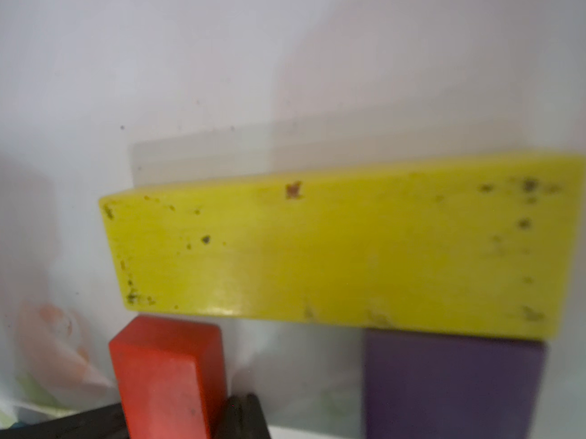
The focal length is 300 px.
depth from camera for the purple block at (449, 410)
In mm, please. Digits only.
65
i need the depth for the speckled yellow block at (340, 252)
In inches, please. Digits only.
2.3
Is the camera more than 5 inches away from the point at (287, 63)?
no
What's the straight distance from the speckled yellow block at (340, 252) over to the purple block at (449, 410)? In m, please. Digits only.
0.037
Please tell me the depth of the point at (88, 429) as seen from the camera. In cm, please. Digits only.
8.9
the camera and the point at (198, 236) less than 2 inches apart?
no
